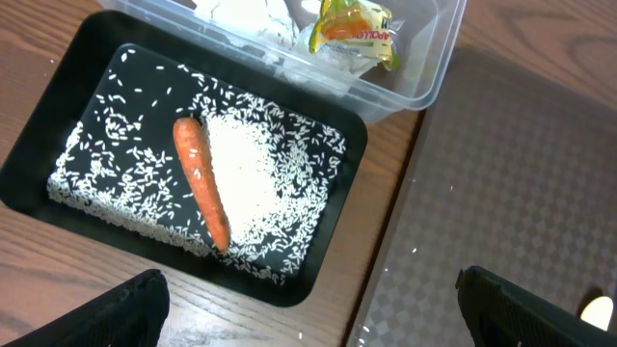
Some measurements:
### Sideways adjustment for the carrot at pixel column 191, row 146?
Left: 10.7 centimetres.

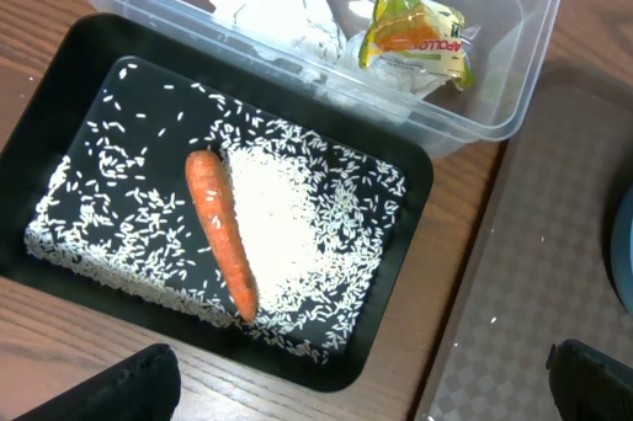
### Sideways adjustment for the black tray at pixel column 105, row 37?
Left: 18.5 centimetres.

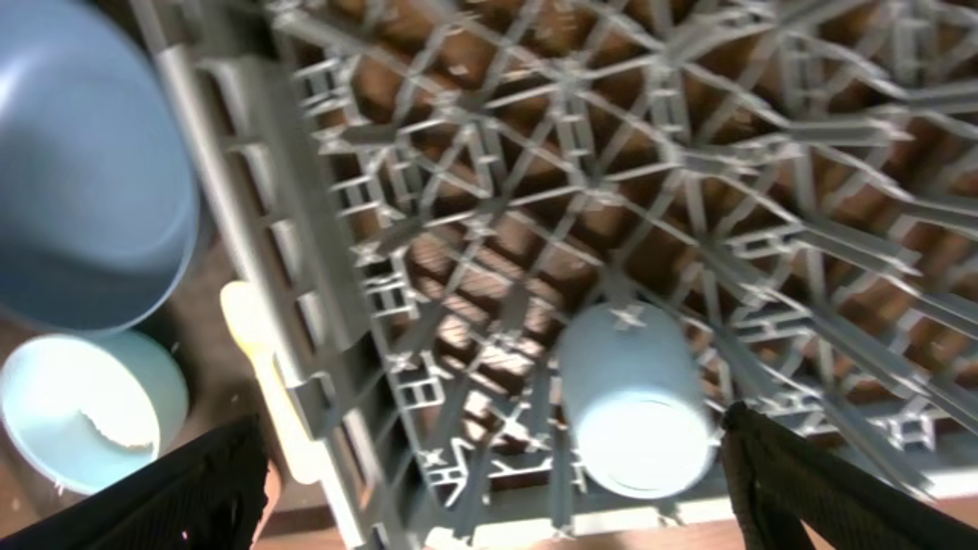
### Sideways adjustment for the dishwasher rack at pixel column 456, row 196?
Left: 1.8 centimetres.

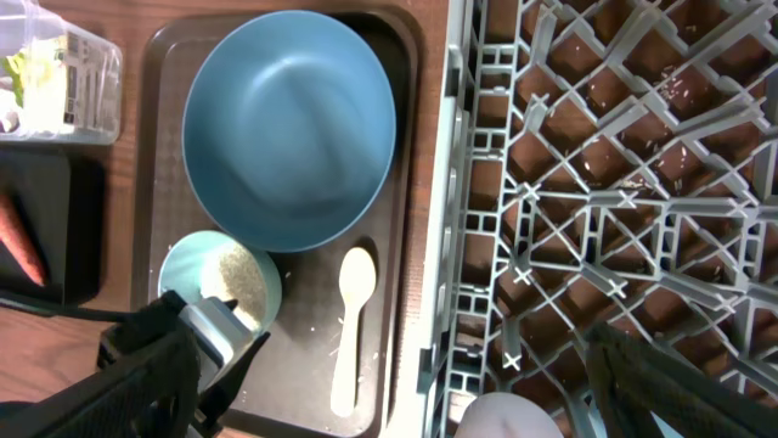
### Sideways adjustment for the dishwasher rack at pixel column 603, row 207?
Right: 16.2 centimetres.

